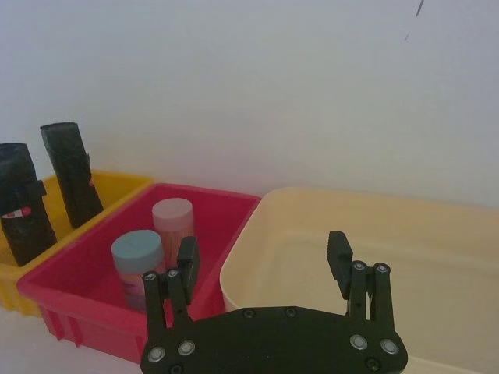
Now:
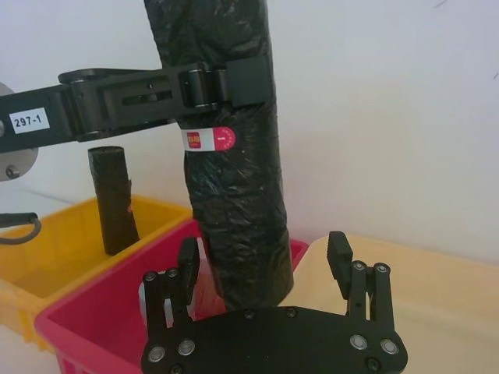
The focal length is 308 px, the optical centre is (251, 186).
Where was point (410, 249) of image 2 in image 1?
[346, 195]
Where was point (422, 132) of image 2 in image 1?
[351, 92]
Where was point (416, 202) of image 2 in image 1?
[350, 154]
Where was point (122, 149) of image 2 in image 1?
[75, 124]
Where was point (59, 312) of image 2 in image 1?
[38, 277]
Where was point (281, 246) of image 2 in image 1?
moved
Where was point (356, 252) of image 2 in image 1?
[303, 202]
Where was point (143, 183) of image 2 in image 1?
[101, 157]
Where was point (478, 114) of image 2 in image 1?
[394, 74]
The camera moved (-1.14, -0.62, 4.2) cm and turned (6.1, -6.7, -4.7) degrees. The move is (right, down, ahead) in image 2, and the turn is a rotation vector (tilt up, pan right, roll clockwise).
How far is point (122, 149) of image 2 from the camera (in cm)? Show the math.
Same point in image 1: (75, 124)
Lens distortion: small
Without the rotation = (75, 124) rotated by (-6.1, 6.7, 4.7) degrees = (126, 148)
Disparity in x = 126 - 122 = 4 px, too small to triangulate
Depth ≈ 41.6 cm
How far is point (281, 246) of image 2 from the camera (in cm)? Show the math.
Same point in image 1: it moved, so can't triangulate
Depth ≈ 16.0 cm
